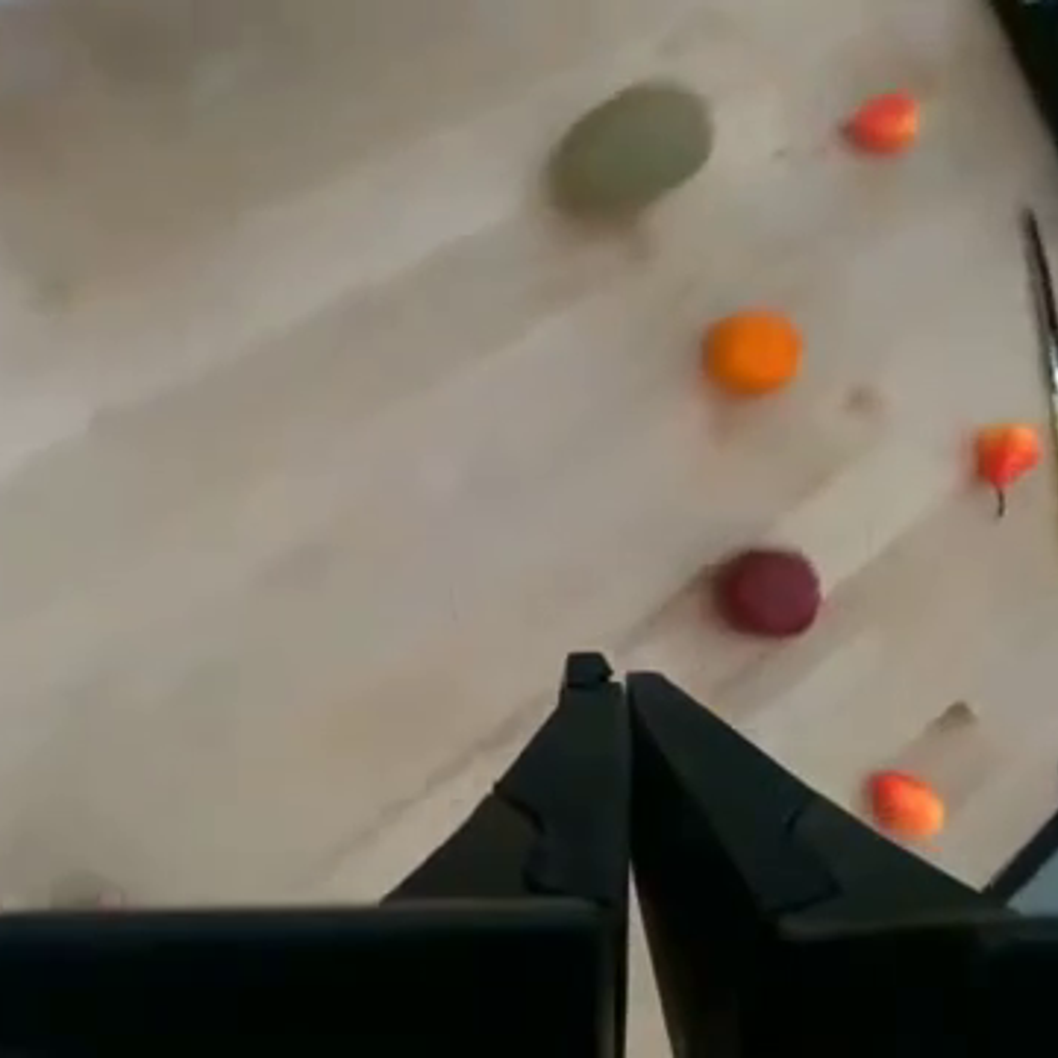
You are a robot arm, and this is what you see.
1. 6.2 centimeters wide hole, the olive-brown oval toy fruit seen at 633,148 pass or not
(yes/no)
yes
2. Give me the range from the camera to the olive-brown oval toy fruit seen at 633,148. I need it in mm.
approx. 407 millimeters
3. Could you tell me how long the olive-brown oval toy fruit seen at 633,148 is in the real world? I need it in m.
approx. 0.078 meters
